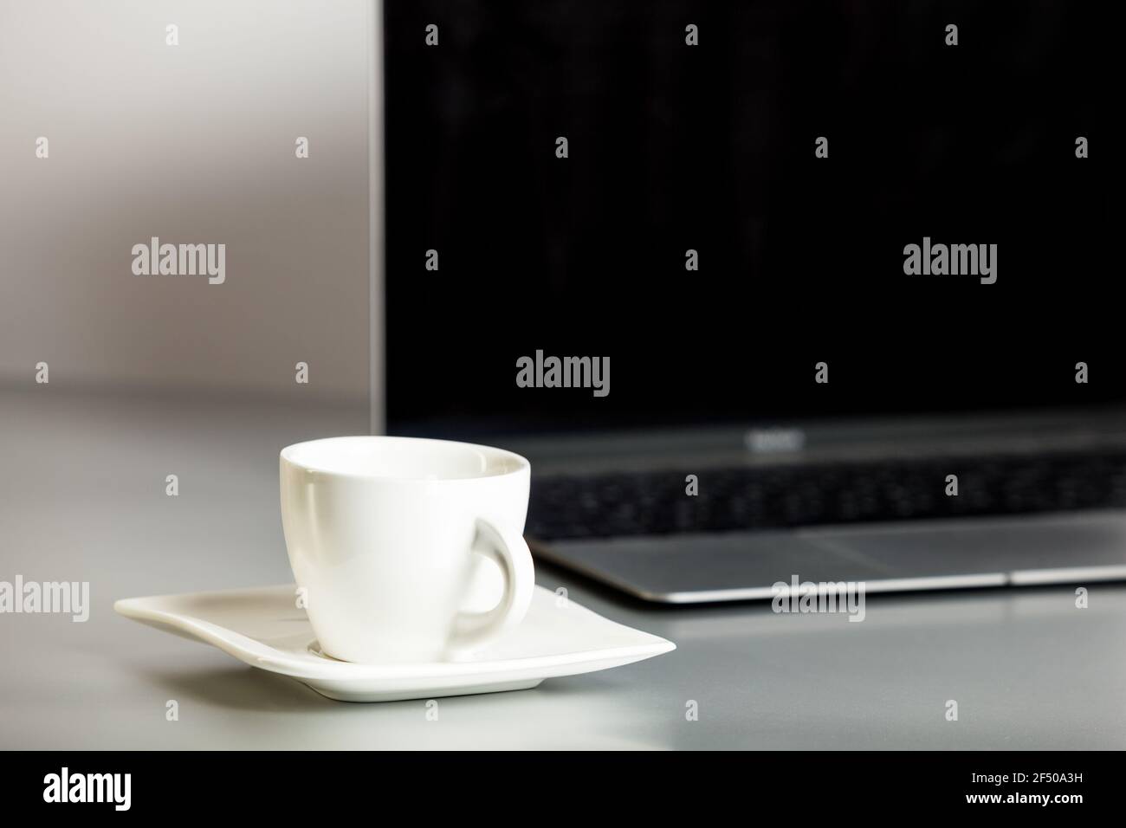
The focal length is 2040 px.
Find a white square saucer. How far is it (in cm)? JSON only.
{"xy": [483, 670], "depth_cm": 57.1}
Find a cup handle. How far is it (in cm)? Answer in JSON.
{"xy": [514, 586], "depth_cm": 57.6}
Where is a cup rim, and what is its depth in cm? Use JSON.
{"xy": [389, 438], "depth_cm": 63.9}
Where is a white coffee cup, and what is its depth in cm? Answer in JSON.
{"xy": [406, 543], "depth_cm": 57.3}
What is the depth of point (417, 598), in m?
0.58
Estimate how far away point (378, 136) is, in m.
0.93
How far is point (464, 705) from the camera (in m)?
0.58
